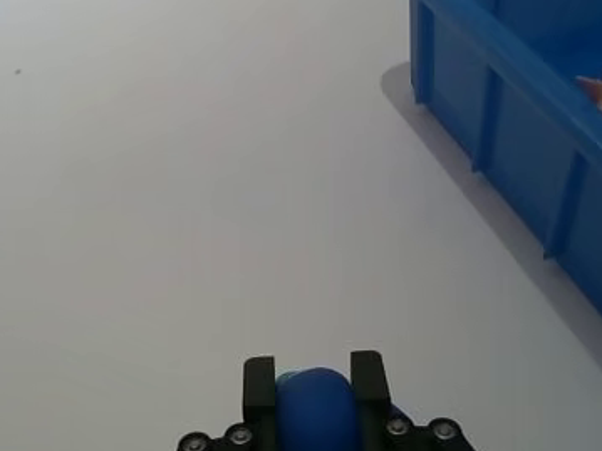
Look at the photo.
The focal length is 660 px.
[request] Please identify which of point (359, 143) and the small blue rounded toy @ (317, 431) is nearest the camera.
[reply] the small blue rounded toy @ (317, 431)
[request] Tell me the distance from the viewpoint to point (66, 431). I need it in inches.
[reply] approximately 8.3 in
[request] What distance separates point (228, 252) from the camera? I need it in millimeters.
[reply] approximately 249 mm
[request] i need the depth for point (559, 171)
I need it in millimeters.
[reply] approximately 203 mm
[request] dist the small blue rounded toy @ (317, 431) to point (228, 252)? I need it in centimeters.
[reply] approximately 10.4 cm
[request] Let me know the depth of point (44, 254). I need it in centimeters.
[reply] approximately 24.9 cm
